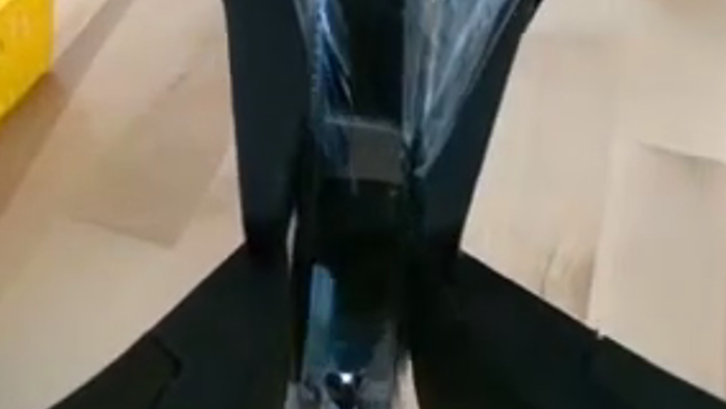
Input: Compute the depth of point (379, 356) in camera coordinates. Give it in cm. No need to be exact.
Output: Approximately 10 cm.
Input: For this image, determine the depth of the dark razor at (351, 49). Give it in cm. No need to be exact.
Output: Approximately 9 cm.
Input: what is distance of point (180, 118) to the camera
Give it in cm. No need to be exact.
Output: Approximately 33 cm.
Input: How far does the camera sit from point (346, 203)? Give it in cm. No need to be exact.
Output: Approximately 9 cm.
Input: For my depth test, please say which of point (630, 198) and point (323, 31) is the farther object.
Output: Point (630, 198).
